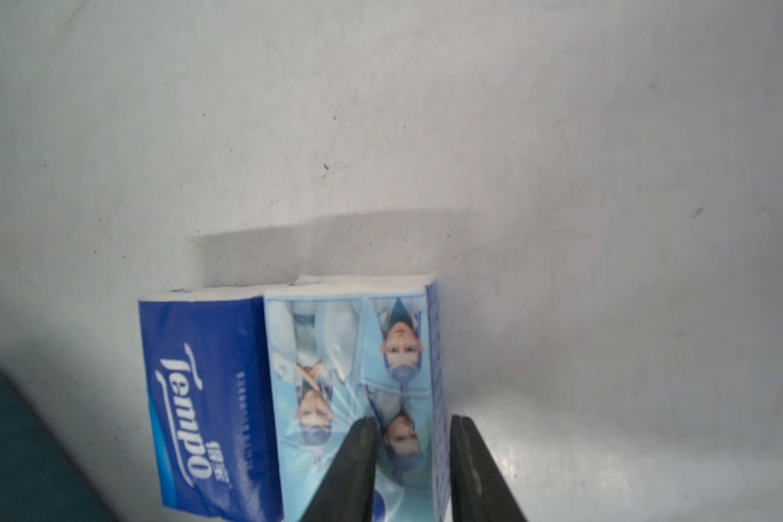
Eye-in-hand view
Q: Which way would a fan aimed from the dark blue packet @ (204, 336) at the light-blue packet @ (353, 329) push the air, right or left as seen by the camera?
A: right
Q: Suppose the picture is spun 180°: on which side of the dark blue packet @ (204, 336) does the light-blue packet @ (353, 329) land, right or left?
A: left
